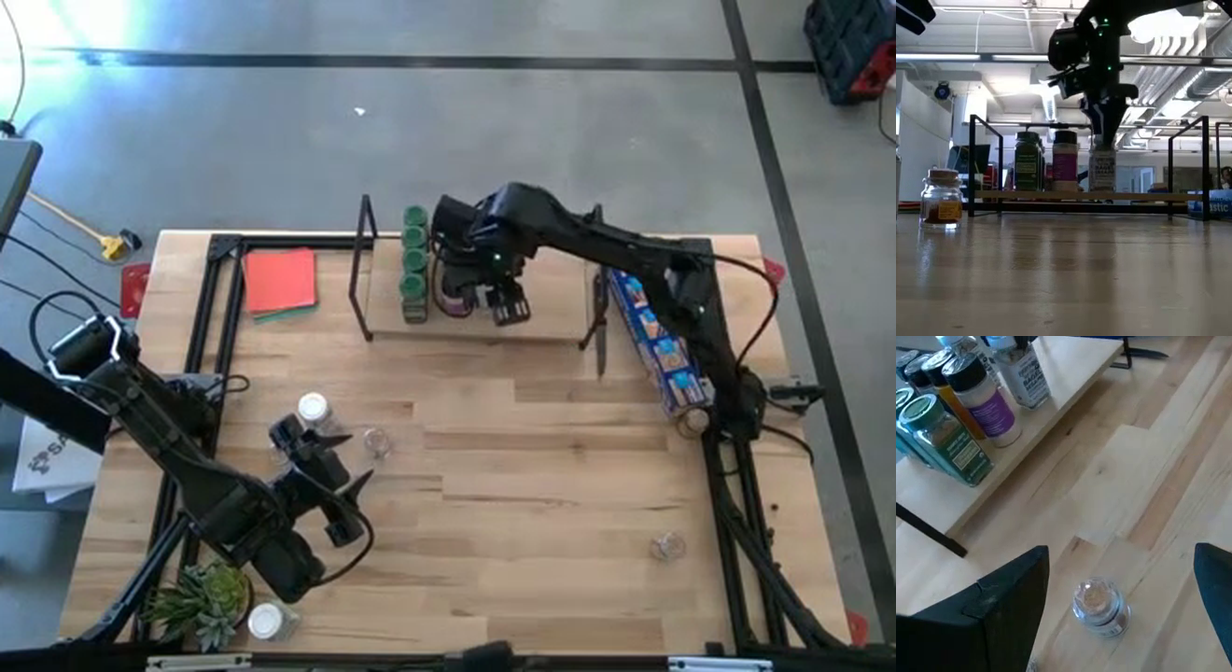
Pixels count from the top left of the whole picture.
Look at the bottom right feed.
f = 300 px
Q1. Ignoring left-right and up-down, how far ahead of the fingers along the gripper's pointing direction is the small jar near <1099, 604> in cm? No need to be exact.
A1. Approximately 10 cm.

Q2. For alignment with the small jar near <1099, 604>, how much vertical motion in the tool frame does the gripper need in cm? No need to be exact.
A2. Move 10 cm down.

